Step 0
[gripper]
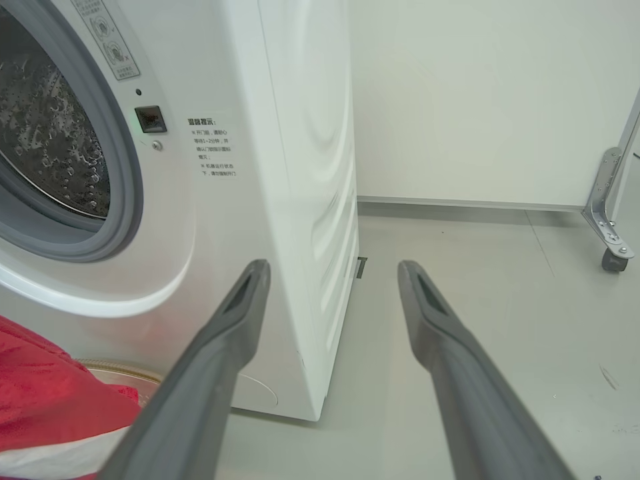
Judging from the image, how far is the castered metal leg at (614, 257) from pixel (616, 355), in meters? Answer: Somewhere around 0.257 meters.
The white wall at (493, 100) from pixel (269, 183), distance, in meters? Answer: Estimated: 0.695 meters.
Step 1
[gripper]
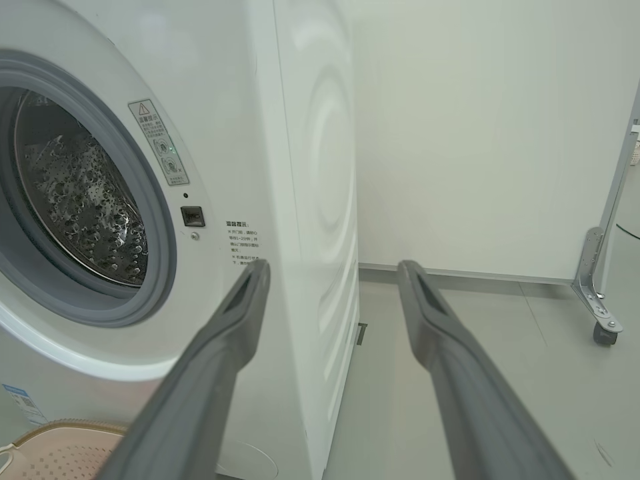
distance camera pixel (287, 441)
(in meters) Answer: Its depth is about 0.430 meters.
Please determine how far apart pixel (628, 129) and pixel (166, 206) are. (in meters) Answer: It comes to 0.936 meters.
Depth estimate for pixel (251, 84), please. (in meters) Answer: Estimated at 0.256 meters.
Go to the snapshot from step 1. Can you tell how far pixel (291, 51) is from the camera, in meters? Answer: It's about 0.314 meters away.
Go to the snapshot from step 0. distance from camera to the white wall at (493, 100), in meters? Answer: About 0.754 meters.
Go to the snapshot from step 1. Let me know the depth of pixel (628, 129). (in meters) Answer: About 0.706 meters from the camera.
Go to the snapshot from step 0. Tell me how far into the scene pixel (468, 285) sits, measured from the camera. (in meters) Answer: I'd say 0.767 meters.
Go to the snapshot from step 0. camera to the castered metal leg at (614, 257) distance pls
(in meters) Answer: 0.722 meters, roughly.
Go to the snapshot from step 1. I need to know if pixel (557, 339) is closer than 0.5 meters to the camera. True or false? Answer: false
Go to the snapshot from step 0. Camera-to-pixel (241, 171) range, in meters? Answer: The camera is 0.270 meters from pixel (241, 171).
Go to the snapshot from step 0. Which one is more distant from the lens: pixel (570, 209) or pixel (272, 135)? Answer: Pixel (570, 209), it's more distant.
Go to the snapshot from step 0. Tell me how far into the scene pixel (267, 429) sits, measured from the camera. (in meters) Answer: Close to 0.514 meters.
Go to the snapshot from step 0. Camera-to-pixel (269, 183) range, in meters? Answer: 0.283 meters from the camera.
